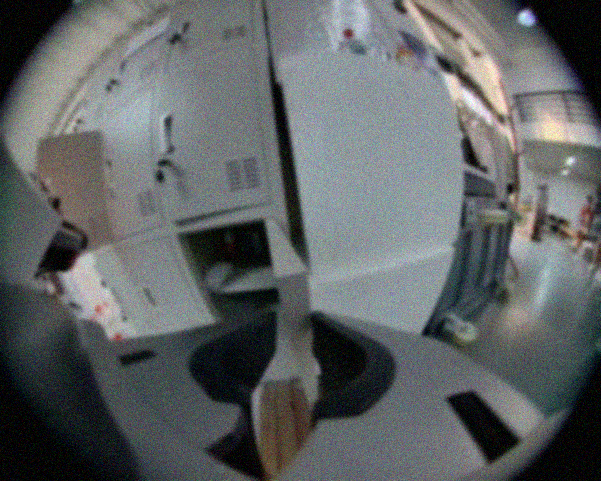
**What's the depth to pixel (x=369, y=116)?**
8.3 inches.

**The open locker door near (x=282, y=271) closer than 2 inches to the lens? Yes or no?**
No.

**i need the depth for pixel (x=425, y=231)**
11.9 inches.

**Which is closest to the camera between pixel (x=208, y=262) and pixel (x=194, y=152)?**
Pixel (x=194, y=152).

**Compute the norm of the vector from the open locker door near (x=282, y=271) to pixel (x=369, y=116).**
12.9 inches.

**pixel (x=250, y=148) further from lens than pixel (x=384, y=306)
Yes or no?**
No.

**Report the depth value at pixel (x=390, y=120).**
8.4 inches.

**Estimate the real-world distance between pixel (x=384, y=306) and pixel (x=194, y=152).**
24.4 inches.

